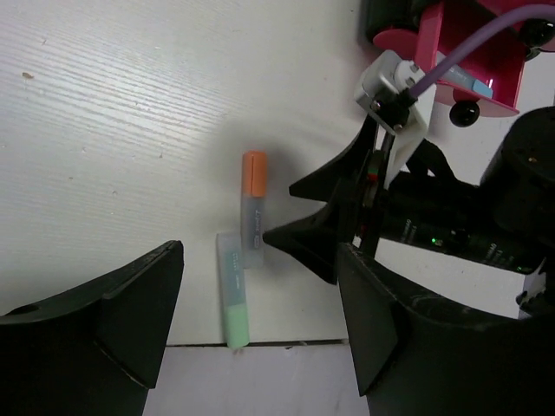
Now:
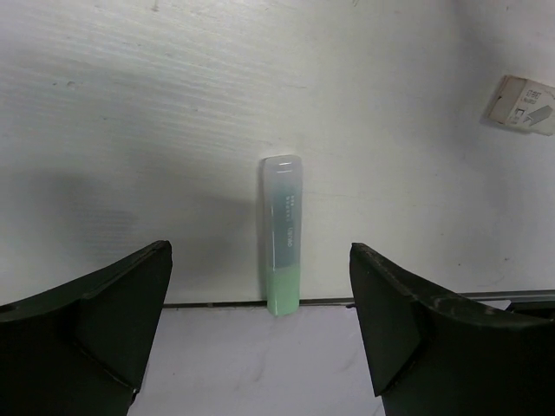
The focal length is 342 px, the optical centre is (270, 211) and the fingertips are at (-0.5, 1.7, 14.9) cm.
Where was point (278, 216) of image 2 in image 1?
[229, 267]
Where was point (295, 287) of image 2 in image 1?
[245, 324]
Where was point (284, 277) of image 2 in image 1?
[237, 314]
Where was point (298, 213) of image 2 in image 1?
[241, 264]
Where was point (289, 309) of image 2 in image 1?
[243, 343]
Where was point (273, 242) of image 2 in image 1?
[227, 285]
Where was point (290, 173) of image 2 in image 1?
[234, 239]
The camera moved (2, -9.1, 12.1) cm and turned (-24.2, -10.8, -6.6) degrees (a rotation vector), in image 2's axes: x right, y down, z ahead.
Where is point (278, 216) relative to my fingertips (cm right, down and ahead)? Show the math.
In image 1: (229, 267)
Lens distortion: small
Without the rotation = (229, 267) rotated by (24.2, 10.8, 6.6) degrees = (297, 119)
Disparity in y = 119 - 216 = -97 px
Pixels from centre = 119 - 211 = -92 px
Depth = (focal length * move down - pixels from centre * move ahead) / disparity = (342 * (-9.1) - (-92) * 12.1) / (-97) = (-3112.2 - (-1113.2)) / (-97) = -1999 / (-97) = 20.6 cm
Right of the camera = (x - centre x) * depth / focal length = (278 - 270) * 20.6 / 342 = 0.5 cm
Down from the camera = (y - centre y) * depth / focal length = (216 - 211) * 20.6 / 342 = 0.3 cm
From the fingertips = (right, down, depth) - fingertips = (0.5, 0.3, 20.6) - (-0.5, 1.7, 14.9) = (1.0, -1.4, 5.7) cm
Would the fingertips close on that exact spot? no
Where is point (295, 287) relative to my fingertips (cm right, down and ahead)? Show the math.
In image 1: (245, 324)
Lens distortion: small
Without the rotation = (245, 324) rotated by (24.2, 10.8, 6.6) degrees = (306, 176)
Disparity in y = 176 - 287 = -111 px
Pixels from centre = 176 - 211 = -35 px
Depth = (focal length * move down - pixels from centre * move ahead) / disparity = (342 * (-9.1) - (-35) * 12.1) / (-111) = (-3112.2 - (-423.5)) / (-111) = -2688.7 / (-111) = 24.2 cm
Right of the camera = (x - centre x) * depth / focal length = (295 - 270) * 24.2 / 342 = 1.8 cm
Down from the camera = (y - centre y) * depth / focal length = (287 - 211) * 24.2 / 342 = 5.4 cm
From the fingertips = (right, down, depth) - fingertips = (1.8, 5.4, 24.2) - (-0.5, 1.7, 14.9) = (2.3, 3.7, 9.3) cm
Would the fingertips close on that exact spot? no
